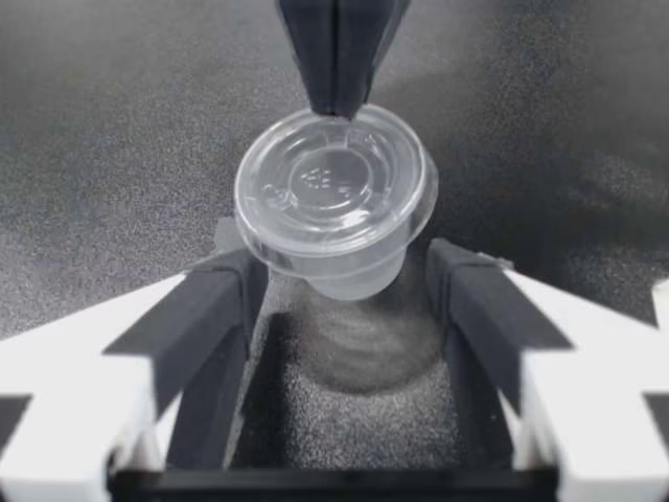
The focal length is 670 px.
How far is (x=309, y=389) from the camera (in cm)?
14.9

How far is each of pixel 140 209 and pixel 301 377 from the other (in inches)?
2.87

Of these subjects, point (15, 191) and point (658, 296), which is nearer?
point (658, 296)

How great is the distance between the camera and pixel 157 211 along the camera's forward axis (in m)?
0.19

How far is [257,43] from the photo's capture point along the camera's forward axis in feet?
0.73

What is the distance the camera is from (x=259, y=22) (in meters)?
0.23

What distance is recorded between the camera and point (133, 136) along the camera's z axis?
8.18 inches

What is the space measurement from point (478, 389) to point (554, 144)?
0.320ft

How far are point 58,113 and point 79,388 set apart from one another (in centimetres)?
18.0

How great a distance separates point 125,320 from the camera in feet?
0.27

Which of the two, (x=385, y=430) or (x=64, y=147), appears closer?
(x=385, y=430)

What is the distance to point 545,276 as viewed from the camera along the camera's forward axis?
0.15 meters

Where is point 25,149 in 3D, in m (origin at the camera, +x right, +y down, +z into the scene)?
(-0.098, -0.036, 0.214)

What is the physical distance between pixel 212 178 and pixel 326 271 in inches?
3.18

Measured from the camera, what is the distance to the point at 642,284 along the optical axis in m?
0.15

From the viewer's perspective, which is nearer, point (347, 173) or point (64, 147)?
point (347, 173)

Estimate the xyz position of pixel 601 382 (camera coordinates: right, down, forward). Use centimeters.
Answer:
(2.6, 1.2, 6.4)
